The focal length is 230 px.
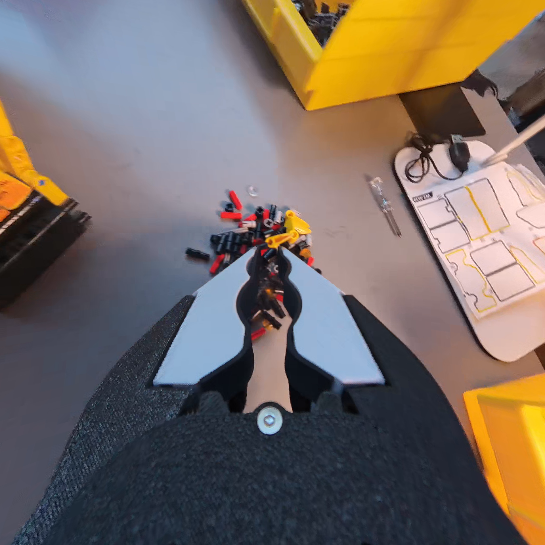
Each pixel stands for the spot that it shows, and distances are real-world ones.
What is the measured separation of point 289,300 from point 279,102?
0.21 metres

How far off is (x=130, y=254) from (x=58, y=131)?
0.11m

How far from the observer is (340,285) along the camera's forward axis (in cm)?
18.6

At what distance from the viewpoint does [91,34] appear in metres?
0.19

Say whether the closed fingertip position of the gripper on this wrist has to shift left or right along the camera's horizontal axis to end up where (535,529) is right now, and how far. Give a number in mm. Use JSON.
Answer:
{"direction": "right", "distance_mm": 149}

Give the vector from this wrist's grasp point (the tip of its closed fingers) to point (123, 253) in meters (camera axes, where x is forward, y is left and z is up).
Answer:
(0.001, 0.100, -0.002)

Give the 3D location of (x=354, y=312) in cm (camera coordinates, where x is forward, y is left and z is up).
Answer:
(8.7, -3.1, -1.5)

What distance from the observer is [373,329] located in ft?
0.26

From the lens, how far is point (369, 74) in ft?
0.71

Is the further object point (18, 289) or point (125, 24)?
point (125, 24)

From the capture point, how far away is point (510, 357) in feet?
0.66

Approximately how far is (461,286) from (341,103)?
21.7 centimetres

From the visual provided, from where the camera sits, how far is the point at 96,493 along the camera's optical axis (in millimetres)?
41

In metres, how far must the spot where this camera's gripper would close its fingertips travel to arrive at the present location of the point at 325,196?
0.09

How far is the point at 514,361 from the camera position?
0.21 m

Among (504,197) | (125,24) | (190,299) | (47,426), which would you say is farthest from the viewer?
(504,197)

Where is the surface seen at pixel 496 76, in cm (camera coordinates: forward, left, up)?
(175.0, -171.7, 149.8)

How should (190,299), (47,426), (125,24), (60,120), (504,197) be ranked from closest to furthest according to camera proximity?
(190,299)
(47,426)
(60,120)
(125,24)
(504,197)

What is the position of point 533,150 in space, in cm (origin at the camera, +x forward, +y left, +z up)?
(156.2, -178.3, 83.7)

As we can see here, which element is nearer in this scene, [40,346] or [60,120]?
[40,346]

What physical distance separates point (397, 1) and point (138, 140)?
0.681 ft

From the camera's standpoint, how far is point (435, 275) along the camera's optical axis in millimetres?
212

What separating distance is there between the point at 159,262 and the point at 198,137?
113 millimetres

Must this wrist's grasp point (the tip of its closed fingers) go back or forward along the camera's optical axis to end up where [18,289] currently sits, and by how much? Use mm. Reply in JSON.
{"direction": "back", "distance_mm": 24}

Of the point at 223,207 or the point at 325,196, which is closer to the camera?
the point at 223,207

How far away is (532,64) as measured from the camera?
1950 mm

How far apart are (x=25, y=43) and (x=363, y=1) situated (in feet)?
0.82
